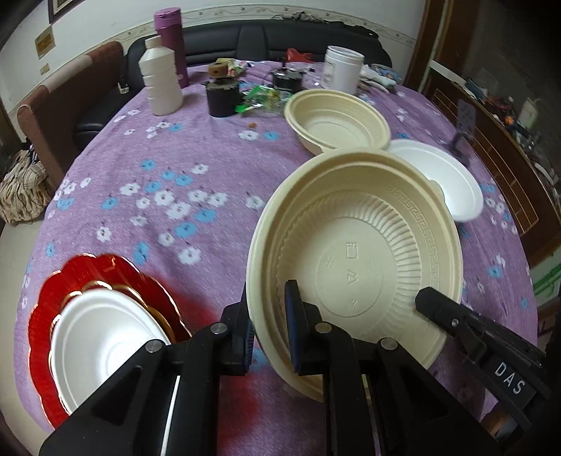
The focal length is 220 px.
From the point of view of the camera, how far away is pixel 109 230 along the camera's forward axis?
19.4 cm

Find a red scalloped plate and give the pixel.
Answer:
(52, 308)

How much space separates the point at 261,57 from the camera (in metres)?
1.023

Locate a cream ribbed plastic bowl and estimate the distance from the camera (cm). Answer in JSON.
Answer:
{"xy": [354, 252], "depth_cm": 14.3}

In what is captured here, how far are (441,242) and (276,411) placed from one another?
0.178 metres

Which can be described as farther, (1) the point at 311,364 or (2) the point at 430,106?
(2) the point at 430,106

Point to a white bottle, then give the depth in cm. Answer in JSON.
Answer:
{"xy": [160, 80], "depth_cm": 27.7}

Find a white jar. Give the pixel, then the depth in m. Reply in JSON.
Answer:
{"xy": [341, 69], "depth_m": 0.345}

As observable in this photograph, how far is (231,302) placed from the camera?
175 mm

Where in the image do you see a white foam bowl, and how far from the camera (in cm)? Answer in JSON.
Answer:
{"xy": [452, 182], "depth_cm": 21.7}

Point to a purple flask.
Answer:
(171,46)

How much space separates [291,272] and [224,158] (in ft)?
0.628

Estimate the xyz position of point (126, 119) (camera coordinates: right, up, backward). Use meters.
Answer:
(-0.287, 0.223, -0.322)

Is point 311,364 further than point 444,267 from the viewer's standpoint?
No

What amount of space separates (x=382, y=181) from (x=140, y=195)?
0.255 metres

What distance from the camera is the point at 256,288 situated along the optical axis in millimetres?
92

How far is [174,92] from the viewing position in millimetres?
316

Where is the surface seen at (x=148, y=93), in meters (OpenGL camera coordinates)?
(-0.219, 0.247, -0.286)

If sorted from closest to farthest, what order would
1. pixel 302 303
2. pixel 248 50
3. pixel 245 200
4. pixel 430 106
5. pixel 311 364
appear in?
pixel 311 364
pixel 302 303
pixel 245 200
pixel 430 106
pixel 248 50

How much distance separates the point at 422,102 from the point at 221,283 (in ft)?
2.251

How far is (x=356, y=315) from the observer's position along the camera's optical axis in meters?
0.135

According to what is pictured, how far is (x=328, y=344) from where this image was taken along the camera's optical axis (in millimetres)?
69

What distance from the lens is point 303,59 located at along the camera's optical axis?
2.739 ft
